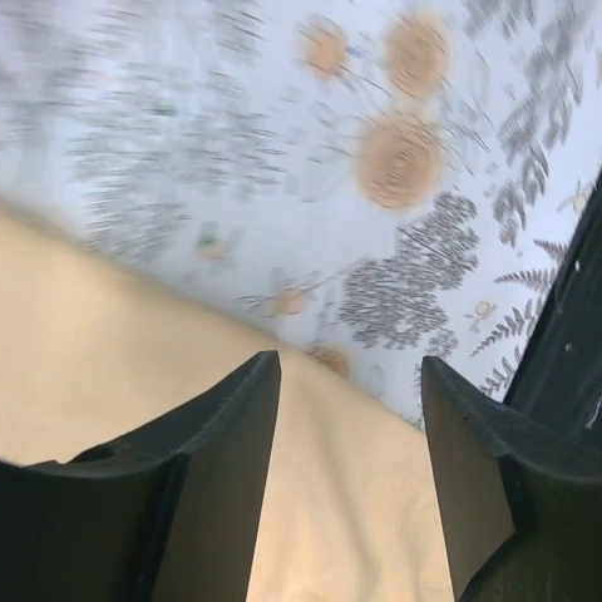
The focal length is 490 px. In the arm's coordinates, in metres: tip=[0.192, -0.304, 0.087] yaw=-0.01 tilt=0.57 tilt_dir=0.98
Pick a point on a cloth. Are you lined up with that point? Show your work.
Cloth: at (79, 350)
Spot straight below the gripper: (290, 276)
Gap right in the image ≈ -0.091 m
Gap up in the image ≈ -0.022 m
Image right, in the arm's axes = (cos(yaw), sin(yaw)) = (cos(-0.01), sin(-0.01)) = (1.000, -0.010)
Image up, in the arm's axes = (-sin(yaw), cos(yaw)) = (0.010, 1.000)
Move = gap right · image right + gap up · image up = -0.091 · (1.000, -0.010) + (-0.022) · (0.010, 1.000) = (-0.091, -0.021) m
New position = tip + move = (0.192, -0.304) + (-0.091, -0.021) = (0.101, -0.325) m
Distance to move = √((-0.091)² + (-0.021)²) = 0.093 m
Lined up (within 0.02 m)? 0.093 ≥ 0.02, so no
